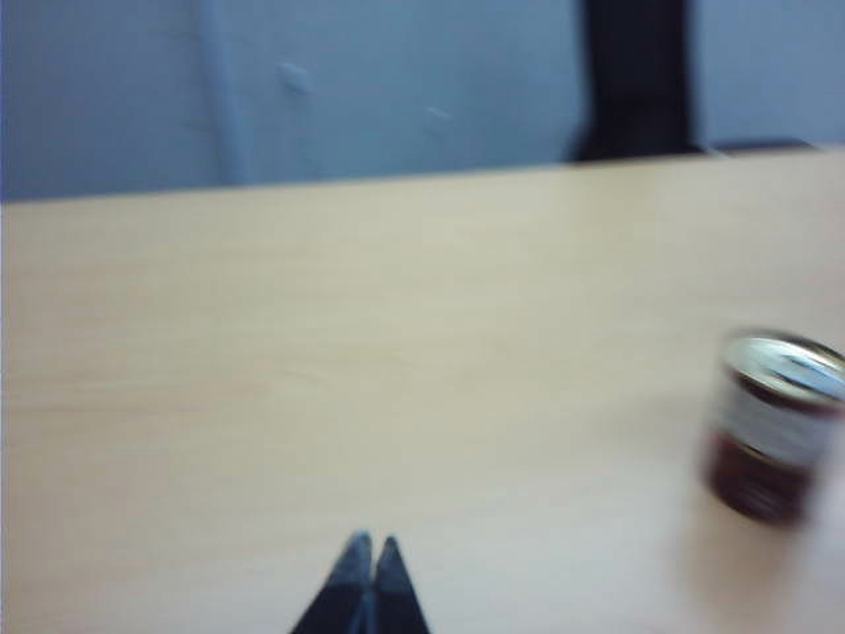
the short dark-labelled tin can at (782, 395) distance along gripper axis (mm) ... 148
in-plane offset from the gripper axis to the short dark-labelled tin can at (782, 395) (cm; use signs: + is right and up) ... [+15.8, -7.6]
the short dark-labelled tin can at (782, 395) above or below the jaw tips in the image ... above
